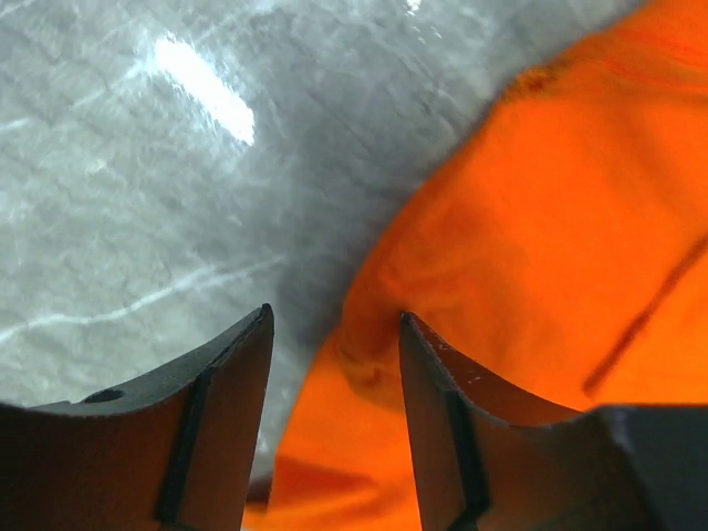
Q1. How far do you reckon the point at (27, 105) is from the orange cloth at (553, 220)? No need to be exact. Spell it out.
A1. One hundred sixty-seven millimetres.

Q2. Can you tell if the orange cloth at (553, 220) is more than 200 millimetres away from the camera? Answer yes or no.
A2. No.

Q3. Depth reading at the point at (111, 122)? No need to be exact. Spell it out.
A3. One hundred twenty-nine millimetres.

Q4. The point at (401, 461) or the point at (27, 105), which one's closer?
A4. The point at (27, 105).

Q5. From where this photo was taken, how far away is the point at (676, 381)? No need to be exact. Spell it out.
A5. One hundred seventy-six millimetres.

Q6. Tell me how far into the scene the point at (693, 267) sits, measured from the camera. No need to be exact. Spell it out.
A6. One hundred fifty millimetres.

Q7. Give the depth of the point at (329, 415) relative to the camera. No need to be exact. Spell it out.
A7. One hundred eighty-five millimetres.

